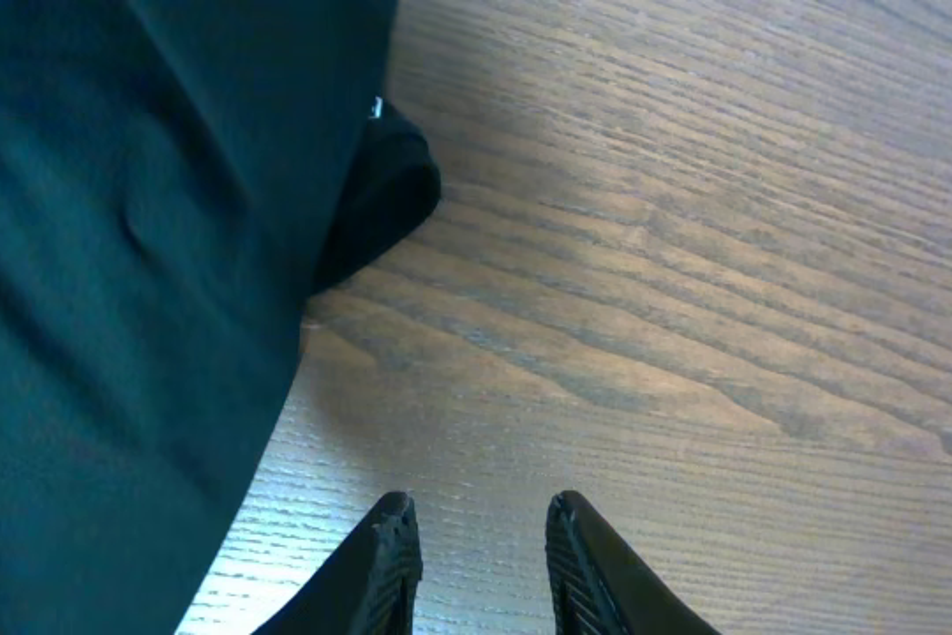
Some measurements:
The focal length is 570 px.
Determine the left-right offset of the black garment at <152, 150> from the fingertips. (Unit: cm) Leave out the unit. Use signs: + is left. 9.2
Question for the scene: gripper goes 4cm ahead in its facing direction — is the black garment at <152, 150> still beyond it? Return a boolean. True
